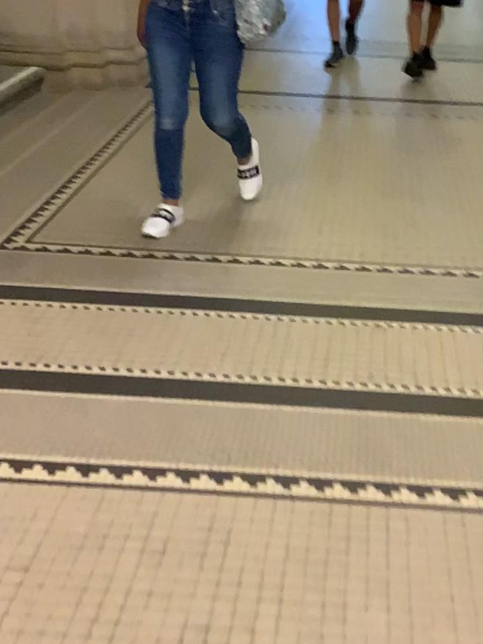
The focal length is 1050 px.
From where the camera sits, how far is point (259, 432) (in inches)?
109

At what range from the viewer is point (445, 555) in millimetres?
2288

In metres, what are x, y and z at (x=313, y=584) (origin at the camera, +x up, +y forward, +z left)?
(-0.53, 2.21, -0.15)

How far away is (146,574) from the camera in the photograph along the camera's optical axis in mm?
2234

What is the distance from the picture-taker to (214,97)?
161 inches

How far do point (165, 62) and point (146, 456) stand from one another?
2.03 metres

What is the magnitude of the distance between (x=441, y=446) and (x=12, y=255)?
6.22ft

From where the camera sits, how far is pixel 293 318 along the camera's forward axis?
3.45 m

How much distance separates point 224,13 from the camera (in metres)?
3.97

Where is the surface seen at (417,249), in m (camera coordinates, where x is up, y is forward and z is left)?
(0.28, 4.05, -0.68)

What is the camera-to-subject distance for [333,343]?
10.8ft

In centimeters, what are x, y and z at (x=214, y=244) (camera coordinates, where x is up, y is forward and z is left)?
(30, 405, 10)

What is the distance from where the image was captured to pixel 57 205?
4434mm

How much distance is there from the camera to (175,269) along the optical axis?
151 inches
